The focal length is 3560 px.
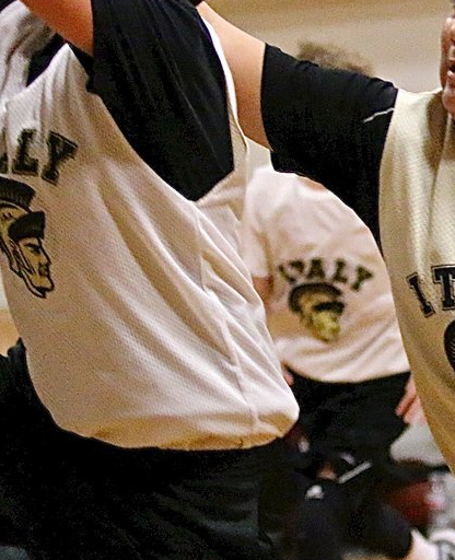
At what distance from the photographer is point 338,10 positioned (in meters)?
15.9

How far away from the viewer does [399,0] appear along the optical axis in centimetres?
1601

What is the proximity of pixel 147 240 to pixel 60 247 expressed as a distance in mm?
134

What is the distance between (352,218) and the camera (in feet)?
35.7

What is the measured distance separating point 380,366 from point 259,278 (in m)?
0.46

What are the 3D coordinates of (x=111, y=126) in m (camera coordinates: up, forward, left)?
(0.20, 4.68, 0.15)

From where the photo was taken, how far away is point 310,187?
1084 cm

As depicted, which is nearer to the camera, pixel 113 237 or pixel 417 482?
pixel 113 237

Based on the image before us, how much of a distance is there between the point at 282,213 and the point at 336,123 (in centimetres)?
572

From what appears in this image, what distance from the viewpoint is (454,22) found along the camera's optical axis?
504 centimetres

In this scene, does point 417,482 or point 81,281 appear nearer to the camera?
point 81,281

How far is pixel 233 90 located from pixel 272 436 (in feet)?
1.60

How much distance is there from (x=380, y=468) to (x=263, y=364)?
617cm

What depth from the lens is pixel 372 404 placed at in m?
11.0

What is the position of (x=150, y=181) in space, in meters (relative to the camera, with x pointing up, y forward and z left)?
(0.13, 4.72, 0.10)

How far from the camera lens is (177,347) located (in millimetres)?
4774

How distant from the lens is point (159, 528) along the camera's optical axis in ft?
15.9

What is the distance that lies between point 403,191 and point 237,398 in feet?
1.37

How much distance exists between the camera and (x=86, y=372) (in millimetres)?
4779

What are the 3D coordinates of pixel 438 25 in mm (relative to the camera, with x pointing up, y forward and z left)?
(1155, 16156, -956)

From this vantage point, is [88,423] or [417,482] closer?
[88,423]
